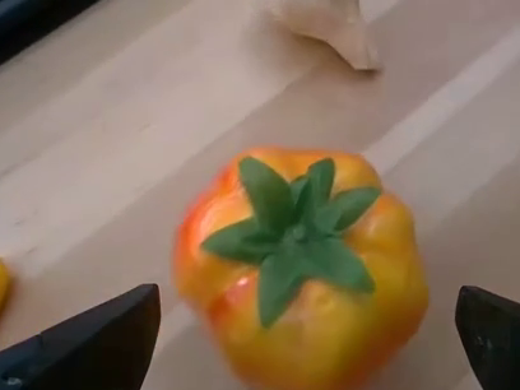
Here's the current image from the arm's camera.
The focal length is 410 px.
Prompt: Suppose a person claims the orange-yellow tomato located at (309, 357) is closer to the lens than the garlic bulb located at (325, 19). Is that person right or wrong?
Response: right

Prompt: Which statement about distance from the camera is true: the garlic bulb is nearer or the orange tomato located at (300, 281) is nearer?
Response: the orange tomato is nearer

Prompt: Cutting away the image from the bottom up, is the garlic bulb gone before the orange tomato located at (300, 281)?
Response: no

